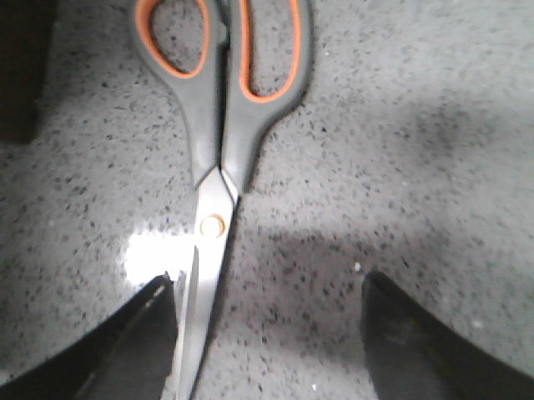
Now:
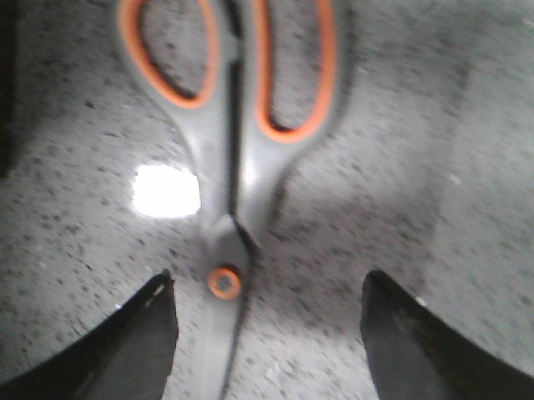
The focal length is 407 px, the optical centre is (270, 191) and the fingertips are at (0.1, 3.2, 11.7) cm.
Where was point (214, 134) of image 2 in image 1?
[205, 97]
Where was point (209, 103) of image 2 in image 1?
[202, 73]
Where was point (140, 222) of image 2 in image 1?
[140, 182]
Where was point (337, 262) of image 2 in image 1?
[310, 212]
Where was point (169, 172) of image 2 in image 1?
[167, 137]
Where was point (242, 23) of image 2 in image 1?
[230, 17]
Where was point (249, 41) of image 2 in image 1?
[235, 26]
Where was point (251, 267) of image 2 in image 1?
[235, 218]
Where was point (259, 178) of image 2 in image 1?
[241, 136]
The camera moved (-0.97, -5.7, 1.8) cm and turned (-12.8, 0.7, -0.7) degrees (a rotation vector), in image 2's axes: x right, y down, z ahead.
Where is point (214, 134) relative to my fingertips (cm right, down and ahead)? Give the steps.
In image 1: (205, 97)
Lens distortion: small
Without the rotation = (205, 97) rotated by (12.8, -0.7, 0.7) degrees = (196, -7)
Disparity in y = -7 - 134 = -141 px
Pixels from centre = -7 - 191 = -198 px
Depth = (focal length · move down - pixels from centre · move ahead) / disparity = (407 · (-5.7) - (-198) · 1.8) / (-141) = (-2319.9 - (-356.4)) / (-141) = -1963.5 / (-141) = 13.9 cm
Right of the camera = (x - centre x) · depth / focal length = (214 - 270) · 13.9 / 407 = -1.9 cm
Down from the camera = (y - centre y) · depth / focal length = (134 - 191) · 13.9 / 407 = -1.9 cm
Offset = (right, down, depth) - fingertips = (-1.9, -1.9, 13.9) - (0.1, 3.2, 11.7) = (-2.0, -5.1, 2.2) cm
Between the fingers? no
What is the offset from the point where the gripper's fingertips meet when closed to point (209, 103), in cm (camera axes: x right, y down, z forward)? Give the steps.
In image 1: (202, 73)
Lens distortion: small
Without the rotation = (202, 73) rotated by (12.8, -0.7, 0.7) degrees = (192, -36)
Disparity in y = -36 - 103 = -139 px
Pixels from centre = -36 - 191 = -227 px
Depth = (focal length · move down - pixels from centre · move ahead) / disparity = (407 · (-5.7) - (-227) · 1.8) / (-139) = (-2319.9 - (-408.6)) / (-139) = -1911.3 / (-139) = 13.8 cm
Right of the camera = (x - centre x) · depth / focal length = (209 - 270) · 13.8 / 407 = -2.1 cm
Down from the camera = (y - centre y) · depth / focal length = (103 - 191) · 13.8 / 407 = -3.0 cm
Offset = (right, down, depth) - fingertips = (-2.1, -3.0, 13.8) - (0.1, 3.2, 11.7) = (-2.2, -6.2, 2.1) cm
Between the fingers? no
